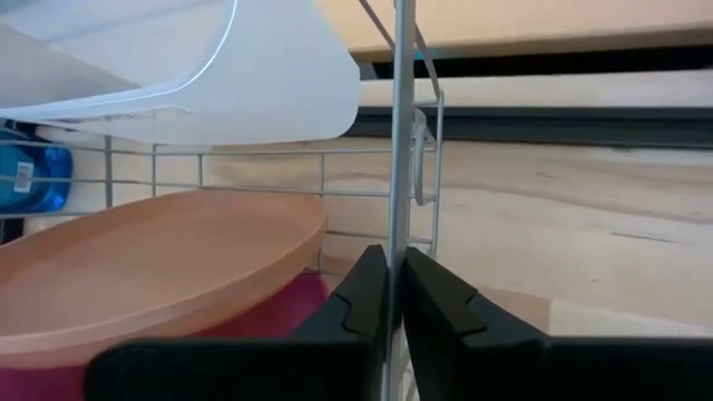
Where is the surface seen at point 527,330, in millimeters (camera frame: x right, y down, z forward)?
(28, 22, 61)

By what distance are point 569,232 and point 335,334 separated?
208mm

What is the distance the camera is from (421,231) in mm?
256

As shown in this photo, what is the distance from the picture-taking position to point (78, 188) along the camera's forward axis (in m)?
0.434

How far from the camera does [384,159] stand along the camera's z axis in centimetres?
27.0

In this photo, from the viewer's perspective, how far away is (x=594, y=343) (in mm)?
35

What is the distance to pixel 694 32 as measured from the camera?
0.688ft

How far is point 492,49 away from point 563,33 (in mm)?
46

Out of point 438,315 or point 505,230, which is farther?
point 505,230

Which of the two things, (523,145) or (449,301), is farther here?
(523,145)

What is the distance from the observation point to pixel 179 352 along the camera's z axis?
0.115 feet

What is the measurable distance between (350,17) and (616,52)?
19.4cm

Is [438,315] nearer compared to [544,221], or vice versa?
[438,315]

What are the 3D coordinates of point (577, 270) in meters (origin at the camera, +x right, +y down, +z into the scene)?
(0.131, 0.042, 0.217)

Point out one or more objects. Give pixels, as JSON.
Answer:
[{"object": "upright wire", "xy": [398, 238]}, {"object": "salmon-orange plate", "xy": [157, 267]}]

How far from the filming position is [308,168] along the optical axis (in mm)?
299

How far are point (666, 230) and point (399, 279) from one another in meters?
0.193

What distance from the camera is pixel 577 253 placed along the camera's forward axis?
21.7 centimetres
